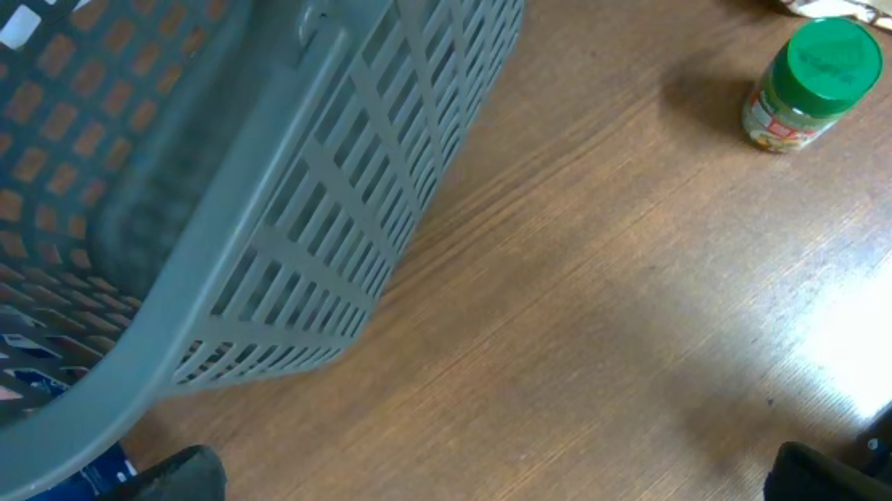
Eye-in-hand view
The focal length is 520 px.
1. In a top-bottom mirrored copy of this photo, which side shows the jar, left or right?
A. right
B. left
A.
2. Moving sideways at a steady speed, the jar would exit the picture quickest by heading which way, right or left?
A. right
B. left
A.
